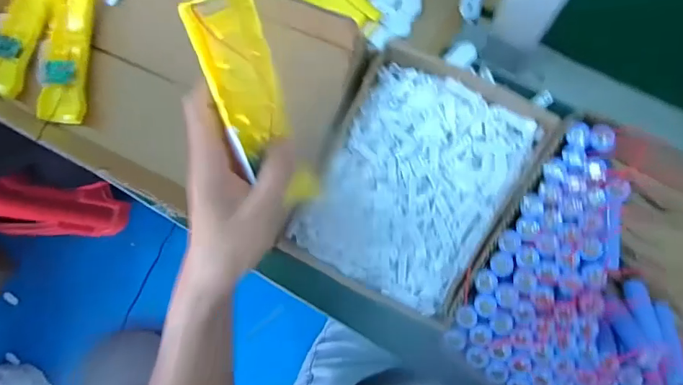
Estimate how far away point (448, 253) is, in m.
0.387
